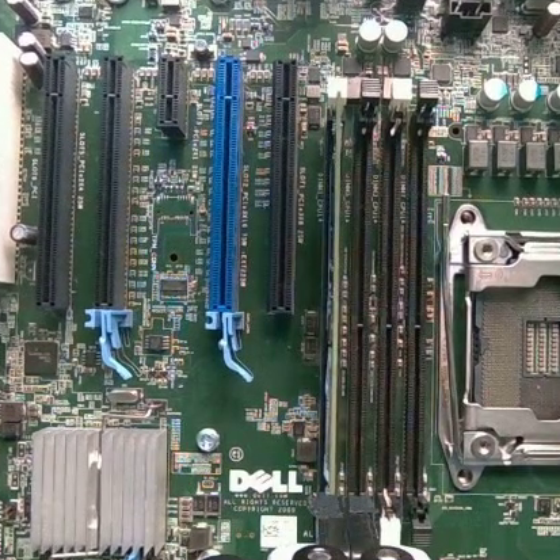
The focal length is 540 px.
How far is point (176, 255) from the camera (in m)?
0.197
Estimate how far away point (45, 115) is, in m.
0.189
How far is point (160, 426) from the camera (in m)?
0.195
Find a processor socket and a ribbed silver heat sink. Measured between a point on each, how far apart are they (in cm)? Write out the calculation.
Processor socket: pixel (545, 336), depth ≈ 19.5 cm
Ribbed silver heat sink: pixel (99, 487), depth ≈ 18.7 cm
Offset across the image ≈ 16.9 cm
Depth offset = 19.5 − 18.7 = 0.8 cm
Straight-line distance = √(offset across the image² + depth offset²) = √(16.9² + 0.8²) = 16.9 cm
